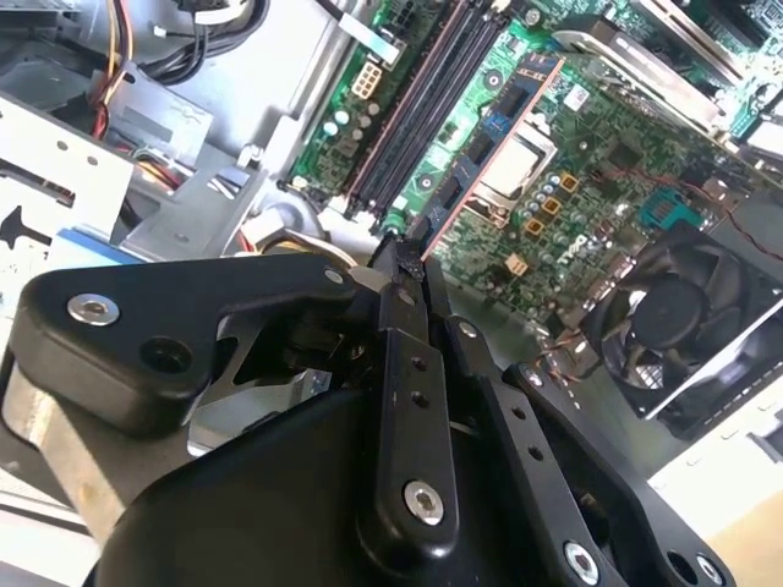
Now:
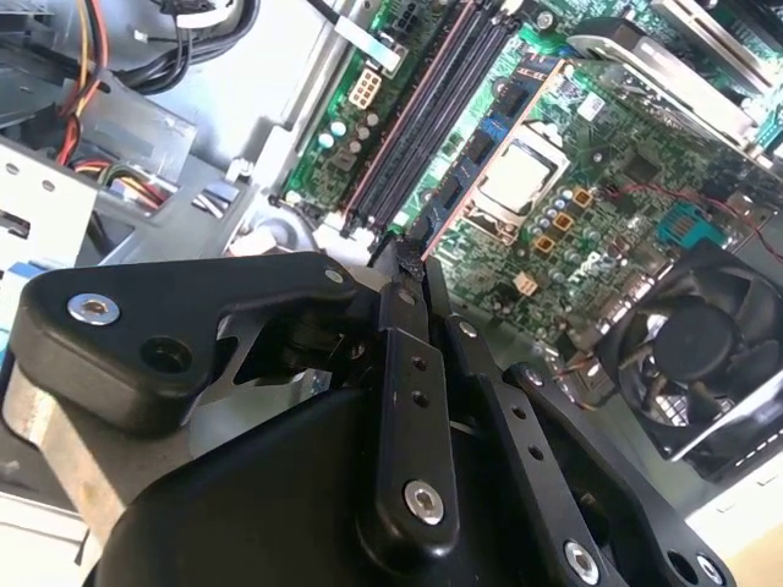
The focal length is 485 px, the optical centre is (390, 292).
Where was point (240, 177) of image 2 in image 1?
[250, 163]
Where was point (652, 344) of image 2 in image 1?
[631, 317]
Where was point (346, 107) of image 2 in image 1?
[349, 97]
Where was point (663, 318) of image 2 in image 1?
[642, 294]
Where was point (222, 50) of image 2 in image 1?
[234, 45]
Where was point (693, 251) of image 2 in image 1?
[670, 231]
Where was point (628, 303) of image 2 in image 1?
[612, 283]
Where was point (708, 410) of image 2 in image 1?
[679, 373]
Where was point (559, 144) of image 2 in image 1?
[547, 133]
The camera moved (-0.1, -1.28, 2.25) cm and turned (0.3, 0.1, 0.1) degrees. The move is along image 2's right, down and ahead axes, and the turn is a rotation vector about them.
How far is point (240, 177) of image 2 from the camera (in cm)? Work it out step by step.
In image 1: (250, 163)
Lens distortion: small
Corrected for the turn = (250, 163) rotated by (-0.3, -0.1, -0.1) degrees = (249, 166)
Shift in y = 166 - 177 = -11 px
Pixels from centre = 166 - 292 = -126 px
Depth = (focal length * move down - pixels from centre * move ahead) / shift = (485 * (-1.28) - (-126) * 2.25) / (-11) = (-620.8 - (-283.5)) / (-11) = -337.3 / (-11) = 30.7 cm
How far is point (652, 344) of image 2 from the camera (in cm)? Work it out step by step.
In image 1: (631, 317)
Lens distortion: small
Corrected for the turn = (631, 317) rotated by (-0.3, -0.1, -0.1) degrees = (630, 319)
Shift in y = 319 - 344 = -25 px
Pixels from centre = 319 - 292 = 27 px
Depth = (focal length * move down - pixels from centre * move ahead) / shift = (485 * (-1.28) - 27 * 2.25) / (-25) = (-620.8 - 60.75) / (-25) = -681.55 / (-25) = 27.3 cm
